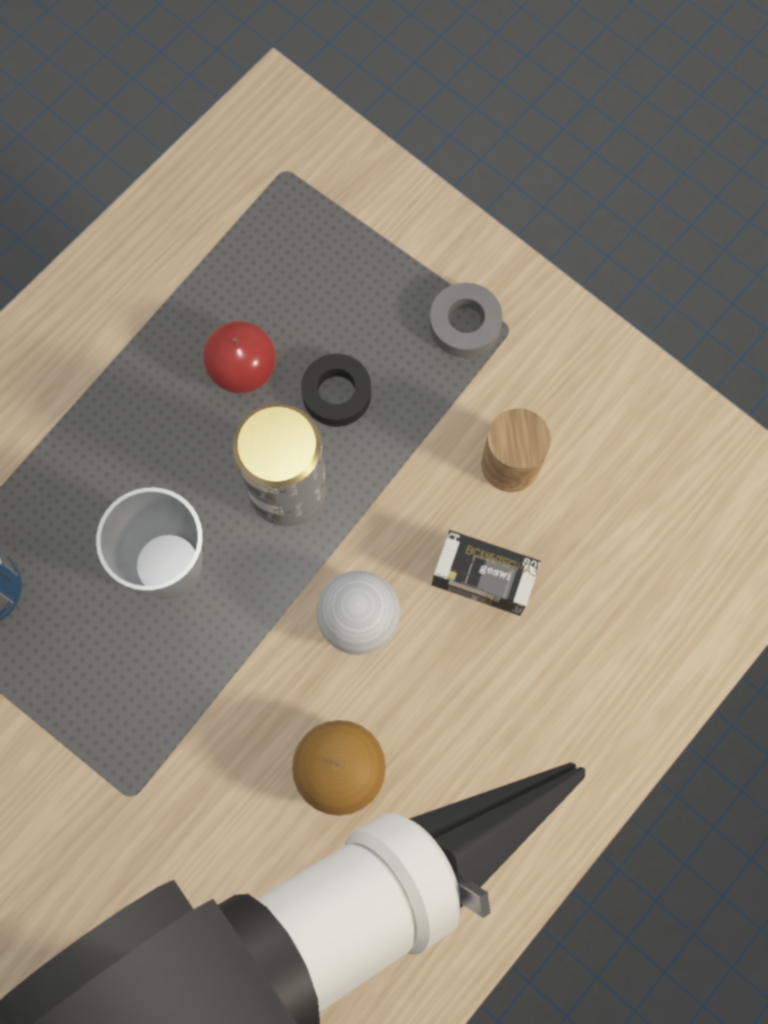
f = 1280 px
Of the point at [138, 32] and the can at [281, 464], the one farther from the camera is the point at [138, 32].
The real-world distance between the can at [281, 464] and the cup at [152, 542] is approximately 167 millimetres.
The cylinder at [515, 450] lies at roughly 1012 millimetres from the camera.
